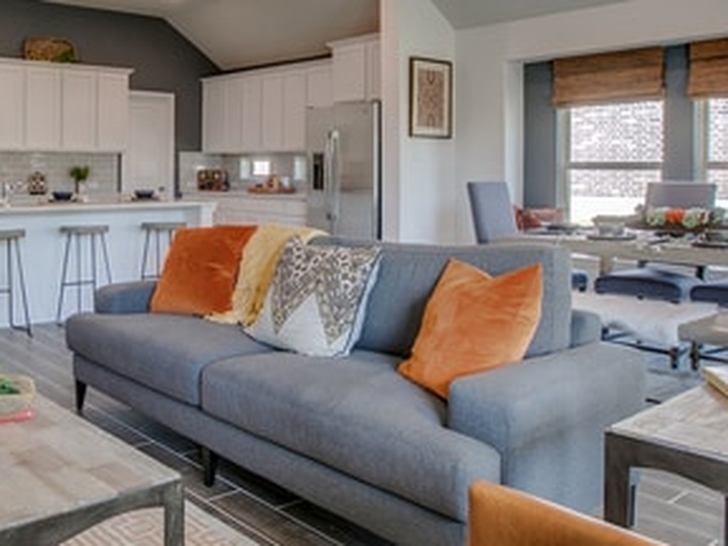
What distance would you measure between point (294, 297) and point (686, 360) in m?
3.15

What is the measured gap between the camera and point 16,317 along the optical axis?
5.41 m

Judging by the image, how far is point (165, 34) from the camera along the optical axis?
8.95 metres

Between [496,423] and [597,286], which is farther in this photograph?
[597,286]

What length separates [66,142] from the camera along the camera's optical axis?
7.75 metres

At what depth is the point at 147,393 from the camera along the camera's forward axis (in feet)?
10.2

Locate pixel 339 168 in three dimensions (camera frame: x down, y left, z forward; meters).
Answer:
(-1.01, 0.25, 7.34)

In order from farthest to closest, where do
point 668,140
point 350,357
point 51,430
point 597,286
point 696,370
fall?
point 668,140, point 597,286, point 696,370, point 350,357, point 51,430

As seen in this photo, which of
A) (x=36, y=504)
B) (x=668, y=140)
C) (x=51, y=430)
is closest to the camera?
(x=36, y=504)

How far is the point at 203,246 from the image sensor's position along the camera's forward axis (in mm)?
3651

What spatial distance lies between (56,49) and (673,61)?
19.3ft

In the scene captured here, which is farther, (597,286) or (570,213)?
(570,213)

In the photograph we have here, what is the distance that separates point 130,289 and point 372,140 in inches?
151

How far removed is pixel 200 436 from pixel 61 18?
667cm

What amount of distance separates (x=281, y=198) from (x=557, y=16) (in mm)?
3267

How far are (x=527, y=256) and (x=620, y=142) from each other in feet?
16.0

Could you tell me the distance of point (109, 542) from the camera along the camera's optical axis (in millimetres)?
2456

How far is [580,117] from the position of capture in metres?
7.42

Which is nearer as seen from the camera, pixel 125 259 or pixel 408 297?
pixel 408 297

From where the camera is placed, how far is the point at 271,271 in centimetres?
342

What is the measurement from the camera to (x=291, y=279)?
3109 mm

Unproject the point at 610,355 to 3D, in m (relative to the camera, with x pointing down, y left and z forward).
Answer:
(0.25, -0.77, 2.75)

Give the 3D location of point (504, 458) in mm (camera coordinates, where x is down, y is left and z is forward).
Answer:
(476, -345, 2204)
